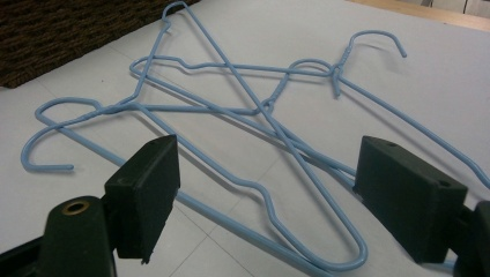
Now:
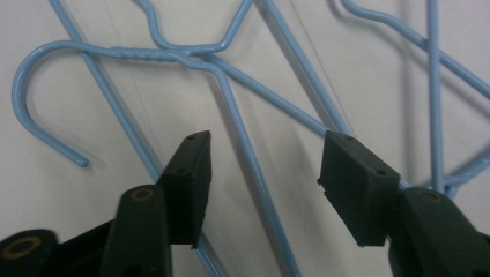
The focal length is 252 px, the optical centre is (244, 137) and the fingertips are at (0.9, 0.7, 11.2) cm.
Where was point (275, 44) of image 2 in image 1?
[163, 92]
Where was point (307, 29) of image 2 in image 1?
[176, 82]
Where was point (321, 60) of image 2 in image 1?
[187, 89]
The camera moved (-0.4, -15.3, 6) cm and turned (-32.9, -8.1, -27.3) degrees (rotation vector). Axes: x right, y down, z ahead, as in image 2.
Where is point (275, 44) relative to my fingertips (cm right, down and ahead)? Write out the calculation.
In image 1: (163, 92)
Lens distortion: small
Corrected for the turn = (163, 92) rotated by (32.9, 8.1, 27.3) degrees = (260, -128)
Disparity in y = -128 - 44 = -172 px
Pixels from centre = -128 - 137 = -265 px
Depth = (focal length * move down - pixels from centre * move ahead) / disparity = (252 * (-15.3) - (-265) * 6) / (-172) = (-3855.6 - (-1590)) / (-172) = -2265.6 / (-172) = 13.2 cm
Right of the camera = (x - centre x) * depth / focal length = (275 - 244) * 13.2 / 252 = 1.6 cm
Down from the camera = (y - centre y) * depth / focal length = (44 - 137) * 13.2 / 252 = -4.9 cm
Offset = (right, down, depth) - fingertips = (1.6, -4.9, 13.2) - (0.9, 0.7, 11.2) = (0.7, -5.6, 2.0) cm
Between the fingers? no
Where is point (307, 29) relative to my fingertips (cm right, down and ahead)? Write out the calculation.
In image 1: (176, 82)
Lens distortion: small
Corrected for the turn = (176, 82) rotated by (32.9, 8.1, 27.3) degrees = (282, -138)
Disparity in y = -138 - 29 = -167 px
Pixels from centre = -138 - 137 = -275 px
Depth = (focal length * move down - pixels from centre * move ahead) / disparity = (252 * (-15.3) - (-275) * 6) / (-167) = (-3855.6 - (-1650)) / (-167) = -2205.6 / (-167) = 13.2 cm
Right of the camera = (x - centre x) * depth / focal length = (307 - 244) * 13.2 / 252 = 3.3 cm
Down from the camera = (y - centre y) * depth / focal length = (29 - 137) * 13.2 / 252 = -5.7 cm
Offset = (right, down, depth) - fingertips = (3.3, -5.7, 13.2) - (0.9, 0.7, 11.2) = (2.4, -6.4, 2.0) cm
Between the fingers? no
